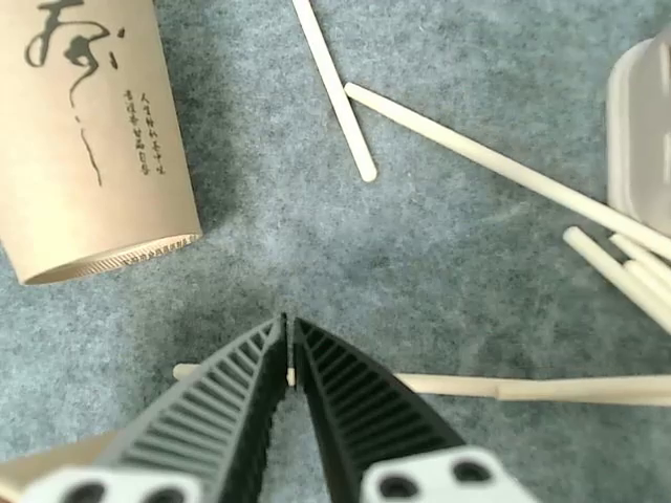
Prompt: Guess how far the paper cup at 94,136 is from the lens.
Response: I'd estimate 114 millimetres.

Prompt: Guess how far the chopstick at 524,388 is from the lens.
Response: I'd estimate 138 millimetres.

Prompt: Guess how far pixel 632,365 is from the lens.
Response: I'd estimate 138 millimetres.

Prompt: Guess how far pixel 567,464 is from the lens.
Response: I'd estimate 138 millimetres.

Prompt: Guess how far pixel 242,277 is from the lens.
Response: I'd estimate 155 millimetres.

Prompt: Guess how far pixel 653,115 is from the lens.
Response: I'd estimate 136 millimetres.

